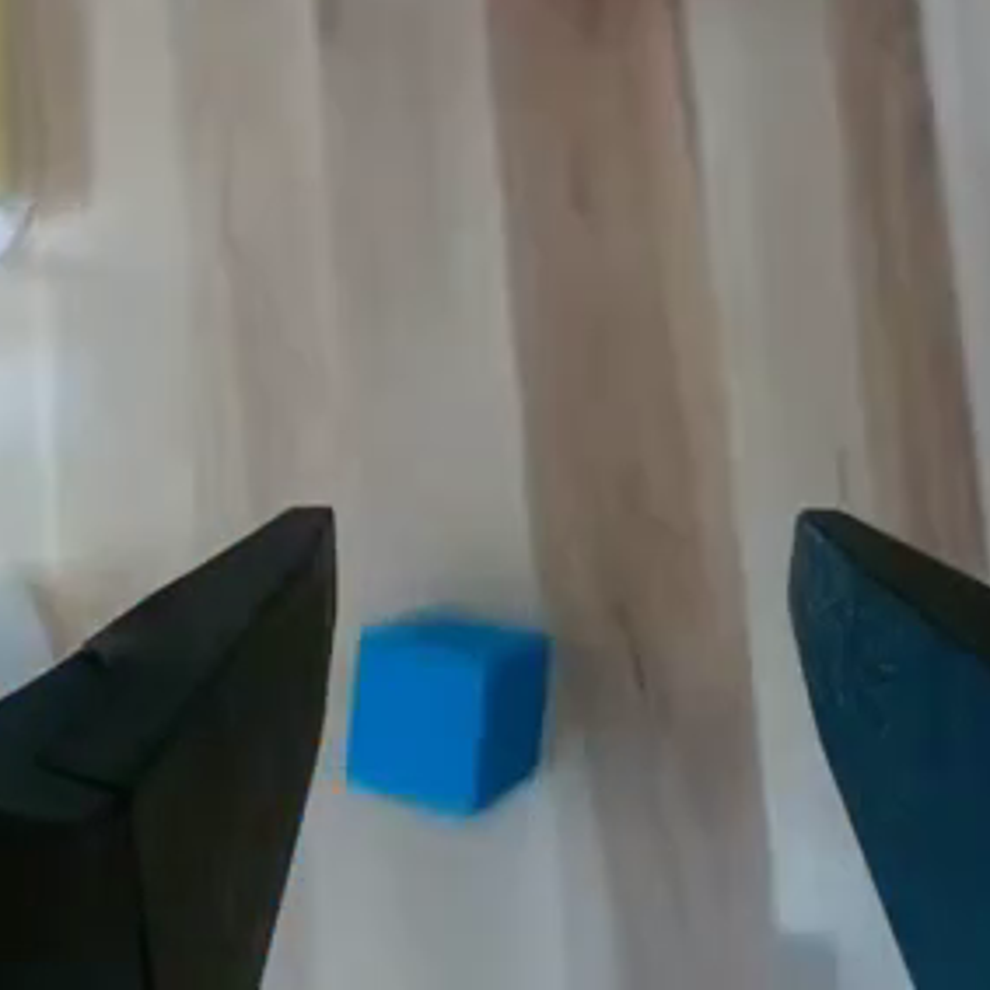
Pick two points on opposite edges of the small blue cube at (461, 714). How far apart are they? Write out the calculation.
True size ≈ 3.9 cm
Edge pixels: (352, 701), (543, 725)
Size in pixels = √((543 − 352)² + (725 − 701)²) = 193 px
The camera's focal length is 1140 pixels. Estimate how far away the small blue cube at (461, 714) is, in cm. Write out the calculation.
Distance = focal length × true size ÷ size in pixels = 1140 × 3.9 ÷ 193 = 23.0 cm
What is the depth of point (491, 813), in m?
0.241
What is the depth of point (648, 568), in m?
0.229
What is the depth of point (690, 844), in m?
0.221
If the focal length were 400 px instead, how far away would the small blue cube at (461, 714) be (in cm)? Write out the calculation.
Distance = focal length × true size ÷ size in pixels = 400 × 3.9 ÷ 193 = 8.1 cm
